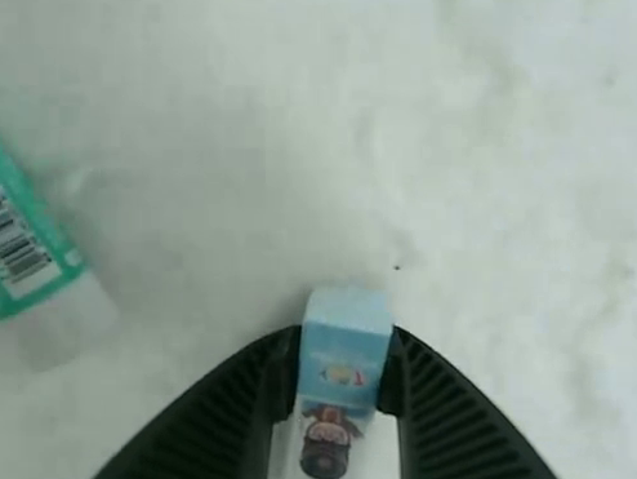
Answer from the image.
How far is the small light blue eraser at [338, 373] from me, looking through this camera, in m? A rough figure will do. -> 0.11 metres
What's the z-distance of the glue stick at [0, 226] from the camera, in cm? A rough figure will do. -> 11 centimetres
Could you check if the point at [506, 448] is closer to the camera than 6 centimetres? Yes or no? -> No
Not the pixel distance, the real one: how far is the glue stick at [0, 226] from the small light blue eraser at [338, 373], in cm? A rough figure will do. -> 7 centimetres
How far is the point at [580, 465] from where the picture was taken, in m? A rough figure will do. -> 0.14 metres
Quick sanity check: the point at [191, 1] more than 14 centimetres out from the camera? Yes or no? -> No
